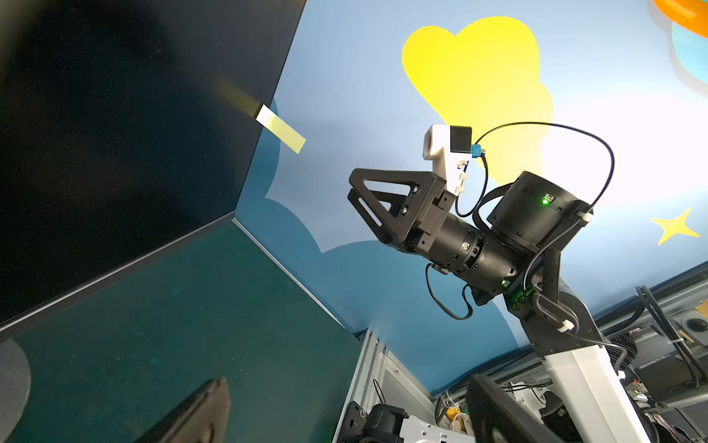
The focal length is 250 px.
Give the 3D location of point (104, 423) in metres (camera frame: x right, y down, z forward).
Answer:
(-0.301, 0.210, 0.303)

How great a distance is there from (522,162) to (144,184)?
0.586 metres

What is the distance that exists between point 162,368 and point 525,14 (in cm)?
76.4

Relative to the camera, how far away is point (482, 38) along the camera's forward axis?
42.3 cm

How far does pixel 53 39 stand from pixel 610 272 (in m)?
0.800

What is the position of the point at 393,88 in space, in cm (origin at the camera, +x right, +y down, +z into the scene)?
(8.9, -28.0, 48.8)

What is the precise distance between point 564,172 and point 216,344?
711 millimetres

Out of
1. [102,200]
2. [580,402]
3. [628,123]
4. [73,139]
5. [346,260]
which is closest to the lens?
[73,139]

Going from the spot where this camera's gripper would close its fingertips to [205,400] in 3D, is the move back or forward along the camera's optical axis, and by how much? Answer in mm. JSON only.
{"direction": "back", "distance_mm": 18}

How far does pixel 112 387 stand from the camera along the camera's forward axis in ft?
1.064

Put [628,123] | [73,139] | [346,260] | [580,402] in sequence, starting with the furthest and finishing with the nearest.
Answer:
[346,260], [628,123], [580,402], [73,139]

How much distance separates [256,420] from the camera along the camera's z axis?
0.417 m

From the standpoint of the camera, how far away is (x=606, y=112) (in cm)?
42.2

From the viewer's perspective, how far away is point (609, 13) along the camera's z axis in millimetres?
374

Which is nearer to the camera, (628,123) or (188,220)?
(188,220)

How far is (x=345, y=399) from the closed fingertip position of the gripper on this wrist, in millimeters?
543

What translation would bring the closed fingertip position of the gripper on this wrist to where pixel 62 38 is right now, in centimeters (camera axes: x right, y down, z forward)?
(-12.7, -13.5, 1.5)

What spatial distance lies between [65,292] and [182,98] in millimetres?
166

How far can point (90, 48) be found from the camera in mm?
121

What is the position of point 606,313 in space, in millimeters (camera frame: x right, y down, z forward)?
(570, 150, 545)

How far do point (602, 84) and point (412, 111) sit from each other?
304 mm

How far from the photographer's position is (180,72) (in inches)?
6.53

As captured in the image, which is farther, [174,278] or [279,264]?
[279,264]

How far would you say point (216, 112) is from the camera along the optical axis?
0.704 feet

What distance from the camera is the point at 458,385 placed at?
2.332ft

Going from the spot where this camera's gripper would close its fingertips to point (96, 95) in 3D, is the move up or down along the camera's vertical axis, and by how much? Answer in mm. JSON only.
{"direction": "up", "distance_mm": 124}
